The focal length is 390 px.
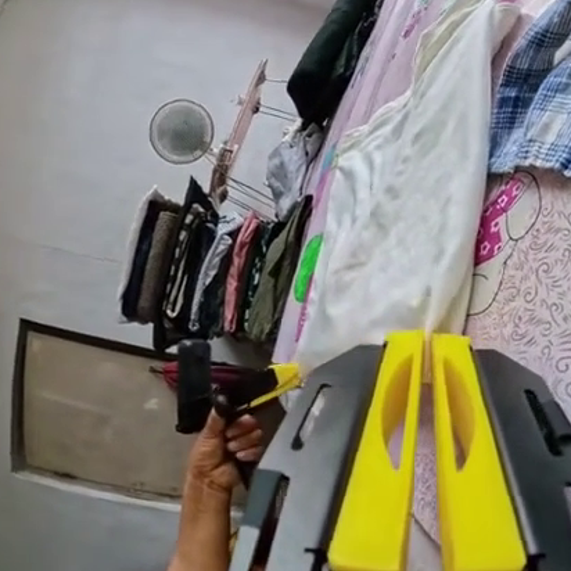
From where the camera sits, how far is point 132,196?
8.511 ft

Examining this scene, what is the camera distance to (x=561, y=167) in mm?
150

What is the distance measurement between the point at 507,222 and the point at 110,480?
10.223 ft

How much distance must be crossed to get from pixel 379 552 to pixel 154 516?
10.169 feet

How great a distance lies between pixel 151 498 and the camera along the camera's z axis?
260.3 cm

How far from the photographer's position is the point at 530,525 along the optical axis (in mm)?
49

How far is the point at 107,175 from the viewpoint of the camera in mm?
2575

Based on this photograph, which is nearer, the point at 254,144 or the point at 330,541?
the point at 330,541

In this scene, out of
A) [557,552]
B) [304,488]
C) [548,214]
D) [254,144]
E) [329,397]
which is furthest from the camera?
[254,144]

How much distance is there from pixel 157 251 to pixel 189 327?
29.7 cm

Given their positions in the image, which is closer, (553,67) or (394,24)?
(553,67)

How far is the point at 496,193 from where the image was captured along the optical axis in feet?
0.71

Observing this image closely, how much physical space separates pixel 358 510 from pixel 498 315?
151mm

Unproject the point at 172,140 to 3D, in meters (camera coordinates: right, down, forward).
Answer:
(-0.522, -0.630, 1.699)

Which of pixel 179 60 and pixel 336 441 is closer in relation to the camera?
pixel 336 441

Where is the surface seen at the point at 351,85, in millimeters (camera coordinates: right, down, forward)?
(192, -710, 1294)

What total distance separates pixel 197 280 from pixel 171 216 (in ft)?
0.83

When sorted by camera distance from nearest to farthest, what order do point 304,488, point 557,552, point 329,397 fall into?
point 557,552 < point 304,488 < point 329,397

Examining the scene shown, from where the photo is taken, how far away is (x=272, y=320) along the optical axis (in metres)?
1.05

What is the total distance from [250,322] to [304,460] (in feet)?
4.13

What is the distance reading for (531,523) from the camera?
4.9 cm

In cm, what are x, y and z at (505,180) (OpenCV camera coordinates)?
(13.0, -6.9, 21.0)

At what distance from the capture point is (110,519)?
8.151 ft
